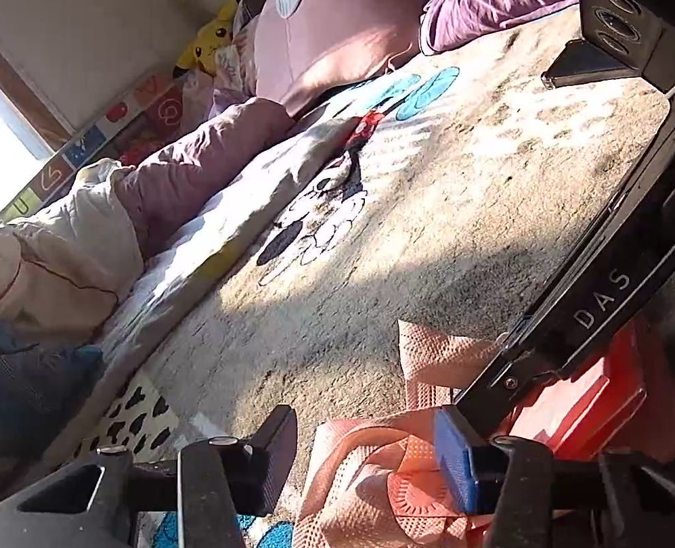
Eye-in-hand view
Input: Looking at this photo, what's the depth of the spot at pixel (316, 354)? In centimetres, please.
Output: 32.6 cm.
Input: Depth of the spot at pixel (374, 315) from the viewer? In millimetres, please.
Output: 313 mm.
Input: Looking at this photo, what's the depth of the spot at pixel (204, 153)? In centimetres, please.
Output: 98.8 cm.
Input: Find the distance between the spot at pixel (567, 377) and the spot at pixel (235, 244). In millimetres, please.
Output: 499 mm.
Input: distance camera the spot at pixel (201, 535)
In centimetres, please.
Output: 6.8 cm.
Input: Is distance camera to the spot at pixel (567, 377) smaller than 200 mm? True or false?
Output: True.
